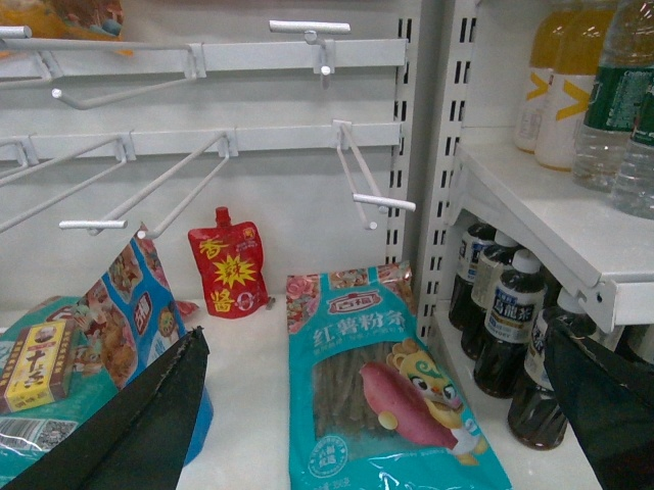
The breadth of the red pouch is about 10 cm.
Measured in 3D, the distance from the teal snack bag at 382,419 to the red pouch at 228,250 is 32 cm.
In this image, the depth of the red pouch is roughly 59 cm.
